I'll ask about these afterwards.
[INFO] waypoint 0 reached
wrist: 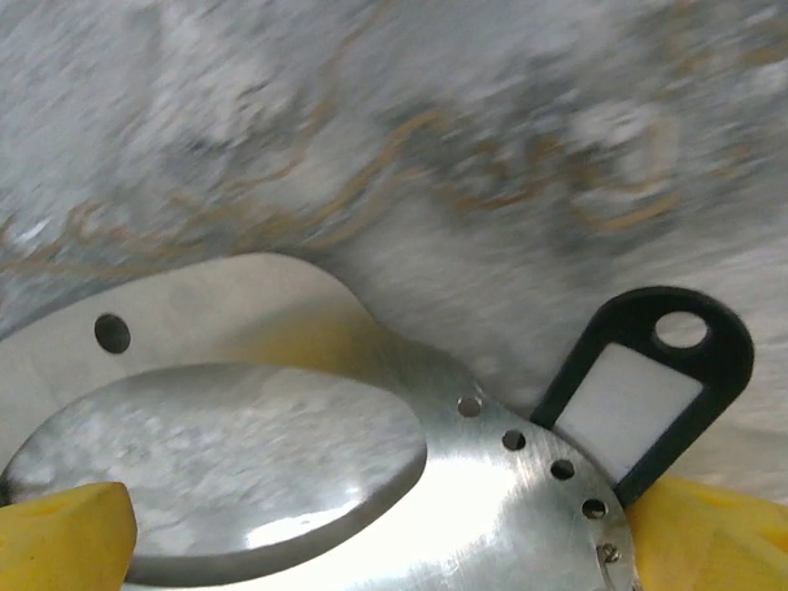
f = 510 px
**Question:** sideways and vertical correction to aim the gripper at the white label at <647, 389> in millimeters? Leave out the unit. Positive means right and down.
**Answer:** (+44, -25)

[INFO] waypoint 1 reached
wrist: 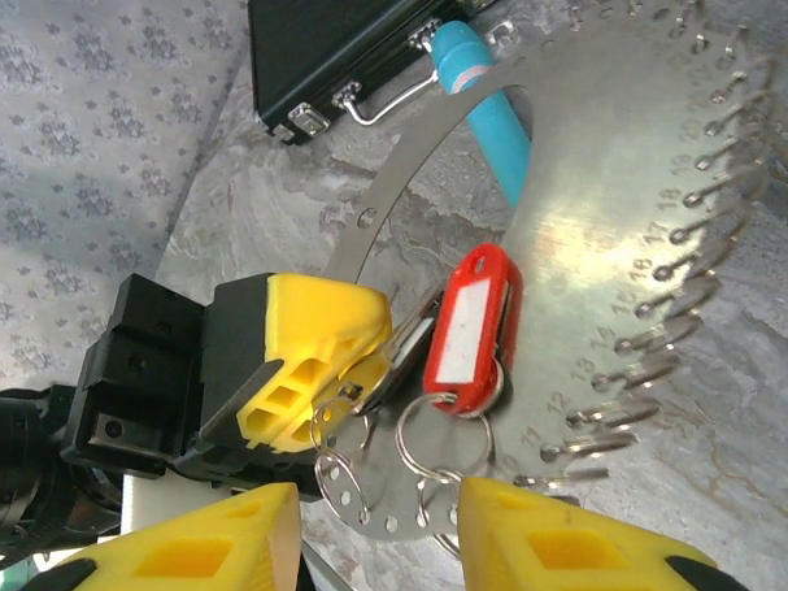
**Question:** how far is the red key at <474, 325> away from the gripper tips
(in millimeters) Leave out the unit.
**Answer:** 55

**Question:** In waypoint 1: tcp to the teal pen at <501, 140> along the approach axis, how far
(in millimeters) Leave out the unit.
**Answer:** 315

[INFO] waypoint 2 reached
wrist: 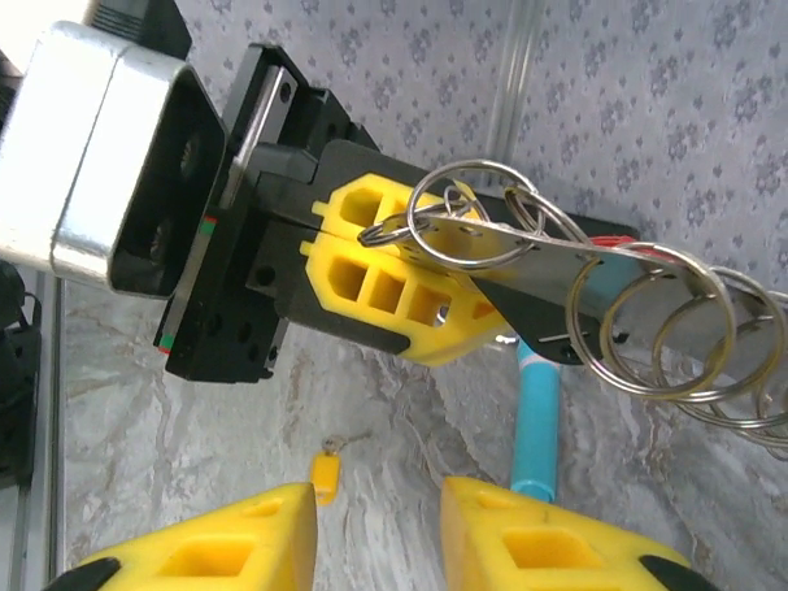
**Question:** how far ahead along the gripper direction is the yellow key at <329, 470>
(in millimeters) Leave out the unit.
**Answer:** 237

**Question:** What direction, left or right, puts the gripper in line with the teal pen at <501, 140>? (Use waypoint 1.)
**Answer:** right

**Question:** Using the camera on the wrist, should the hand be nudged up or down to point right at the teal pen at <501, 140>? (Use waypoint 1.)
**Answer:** up

